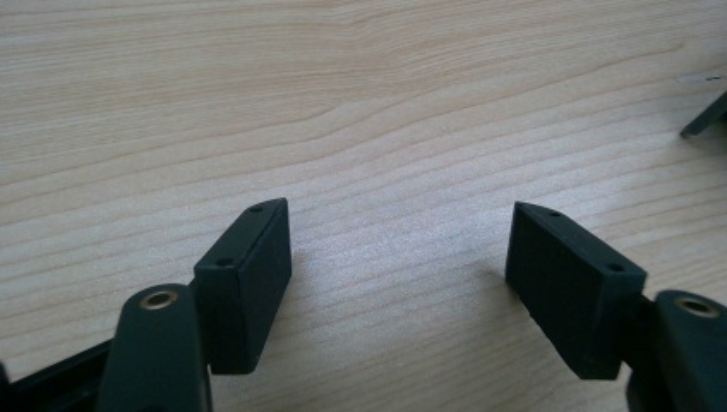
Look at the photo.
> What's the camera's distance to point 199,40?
Point 199,40 lies at roughly 0.159 metres from the camera.
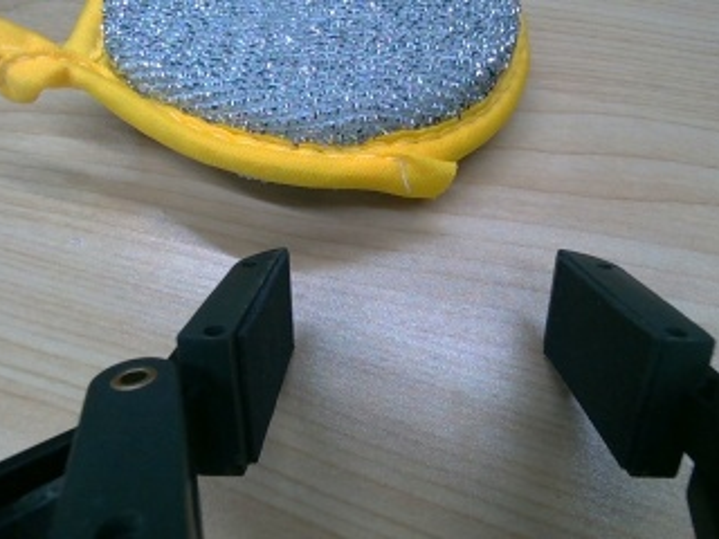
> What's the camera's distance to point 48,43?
Point 48,43 lies at roughly 0.113 metres from the camera.
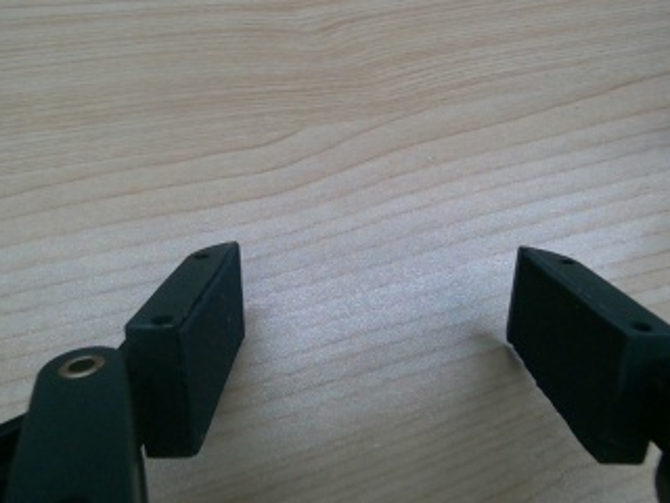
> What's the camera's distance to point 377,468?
Point 377,468 lies at roughly 0.096 metres from the camera.
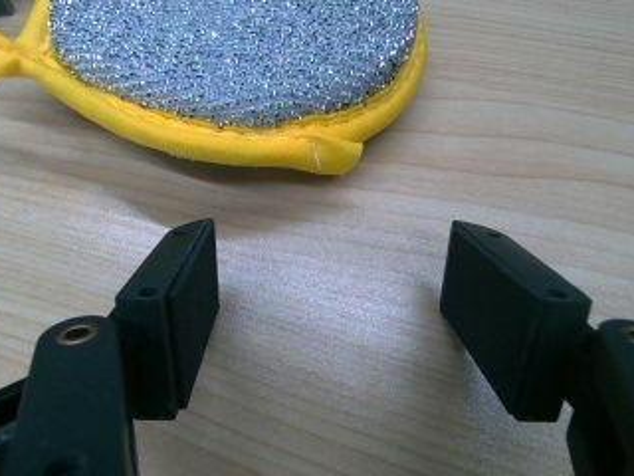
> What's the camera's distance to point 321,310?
Point 321,310 lies at roughly 0.106 metres from the camera.
